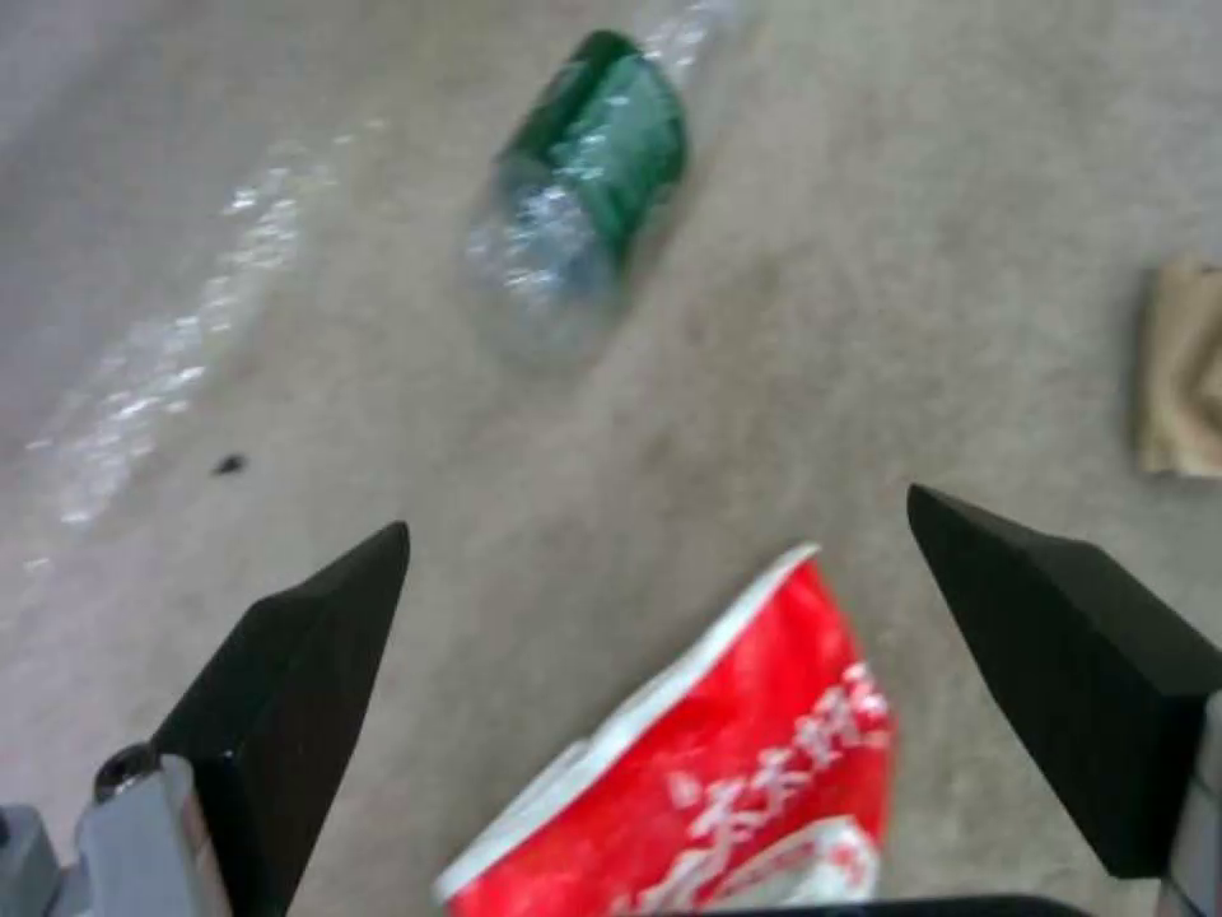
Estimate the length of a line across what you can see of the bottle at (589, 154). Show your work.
True size ≈ 6.2 cm
Opposite edges: (524, 120), (672, 198)
Size in the image = √((672 - 524)² + (198 - 120)²) = 167 px
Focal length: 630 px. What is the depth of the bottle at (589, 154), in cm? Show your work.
Distance = focal length · true size / size in the image = 630 · 6.2 / 167 = 23.4 cm
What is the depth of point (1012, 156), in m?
0.295
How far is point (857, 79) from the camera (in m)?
0.302
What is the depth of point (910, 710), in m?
0.244
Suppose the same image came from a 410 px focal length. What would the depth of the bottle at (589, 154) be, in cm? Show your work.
Distance = focal length · true size / size in the image = 410 · 6.2 / 167 = 15.2 cm
